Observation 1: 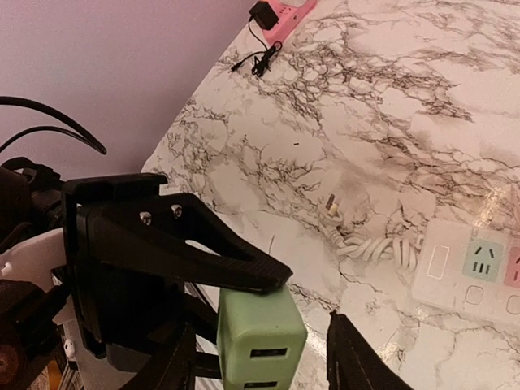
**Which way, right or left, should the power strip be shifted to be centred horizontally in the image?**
left

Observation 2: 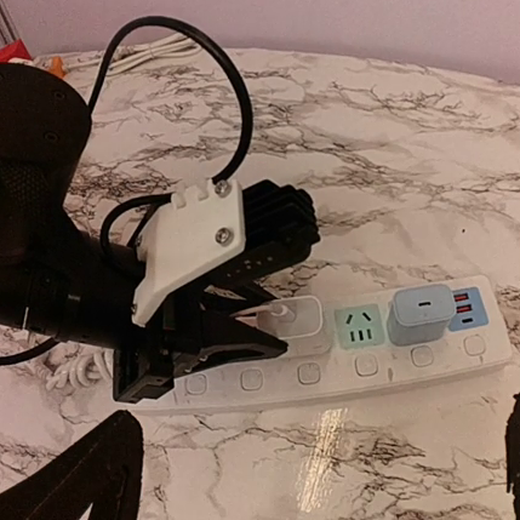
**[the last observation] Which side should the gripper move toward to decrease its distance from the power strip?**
right

